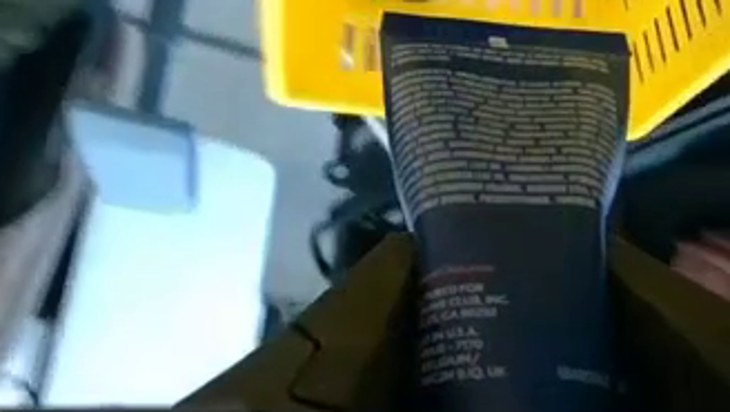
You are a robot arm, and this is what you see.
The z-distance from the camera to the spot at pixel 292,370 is 6.8 cm.
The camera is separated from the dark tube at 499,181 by 8.7 cm.
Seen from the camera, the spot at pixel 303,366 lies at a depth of 6.8 cm.
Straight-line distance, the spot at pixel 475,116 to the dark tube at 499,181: 0.9 cm.
